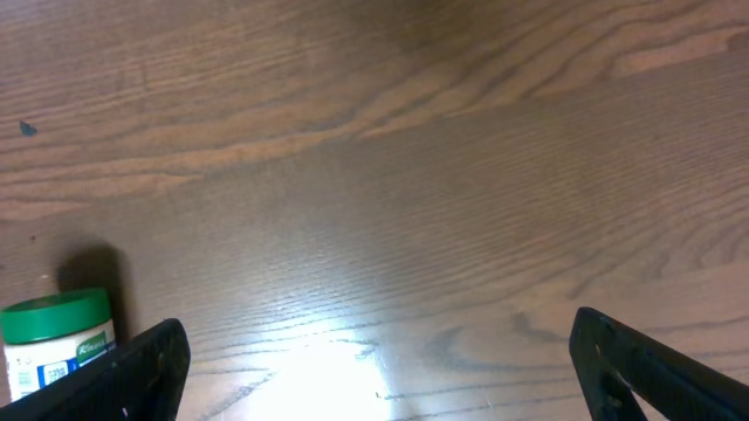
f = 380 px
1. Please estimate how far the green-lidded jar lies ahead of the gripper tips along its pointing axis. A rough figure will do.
141 mm
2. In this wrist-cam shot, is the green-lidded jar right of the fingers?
no
